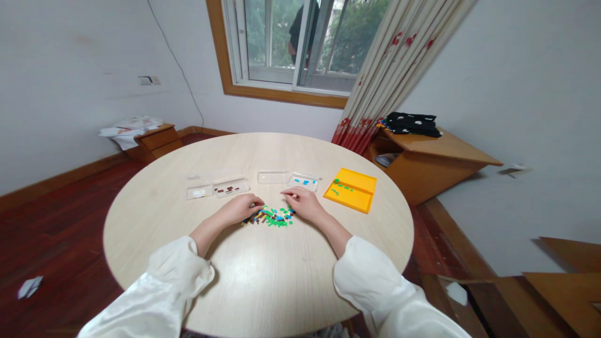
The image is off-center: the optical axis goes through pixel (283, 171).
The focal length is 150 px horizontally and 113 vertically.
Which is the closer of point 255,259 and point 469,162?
point 255,259

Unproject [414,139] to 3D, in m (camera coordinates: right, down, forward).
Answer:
(1.007, -0.321, 1.151)

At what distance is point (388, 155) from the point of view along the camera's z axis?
56.35 inches

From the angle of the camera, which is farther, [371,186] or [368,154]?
[368,154]

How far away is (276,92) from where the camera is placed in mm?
1576

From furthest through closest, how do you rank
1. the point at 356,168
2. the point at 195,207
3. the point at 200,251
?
the point at 356,168
the point at 195,207
the point at 200,251

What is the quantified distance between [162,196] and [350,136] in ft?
5.713

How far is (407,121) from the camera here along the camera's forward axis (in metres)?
1.226

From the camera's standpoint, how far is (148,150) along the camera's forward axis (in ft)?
4.515

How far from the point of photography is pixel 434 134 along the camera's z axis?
1.205 m

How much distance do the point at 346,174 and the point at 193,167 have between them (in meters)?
0.536

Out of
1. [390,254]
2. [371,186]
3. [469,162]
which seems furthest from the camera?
[469,162]

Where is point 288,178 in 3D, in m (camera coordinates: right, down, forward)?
(0.020, 0.037, 0.493)

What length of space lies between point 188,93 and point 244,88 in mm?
781

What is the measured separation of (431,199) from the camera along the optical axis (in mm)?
1373

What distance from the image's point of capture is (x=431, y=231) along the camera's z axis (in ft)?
3.915

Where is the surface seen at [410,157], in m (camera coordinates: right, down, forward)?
(0.854, -0.117, 1.007)

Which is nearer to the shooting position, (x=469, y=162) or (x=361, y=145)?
(x=469, y=162)

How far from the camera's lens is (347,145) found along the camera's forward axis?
1.745m

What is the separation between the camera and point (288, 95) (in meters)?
1.591

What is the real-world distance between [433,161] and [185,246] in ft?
4.594

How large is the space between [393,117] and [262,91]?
1.305 meters

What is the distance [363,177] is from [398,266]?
32.0cm
